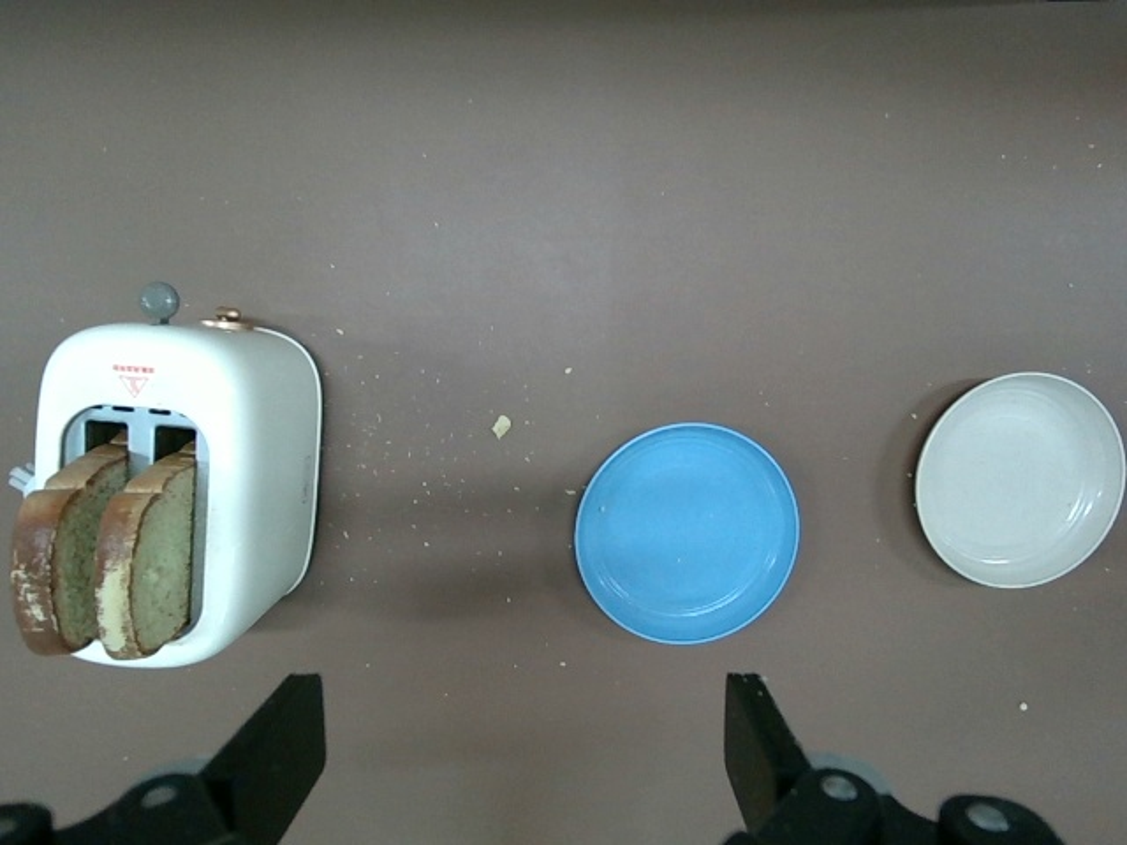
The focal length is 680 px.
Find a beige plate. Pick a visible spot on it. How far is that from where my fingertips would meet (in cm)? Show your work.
Where the fingertips would meet: at (526, 688), depth ≈ 16.4 cm
Beige plate: at (1020, 477), depth ≈ 62.3 cm
Forward = object depth - fingertip depth = 62.3 - 16.4 = 45.9 cm
Right of the fingertips ≈ 42.5 cm
Down from the fingertips ≈ -1.8 cm
Straight-line distance = sqrt(forward^2 + right^2 + down^2) = sqrt(45.9^2 + 42.5^2 + (-1.8)^2) = 62.6 cm
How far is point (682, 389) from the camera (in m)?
0.601
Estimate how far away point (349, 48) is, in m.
0.550
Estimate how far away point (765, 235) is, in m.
0.590
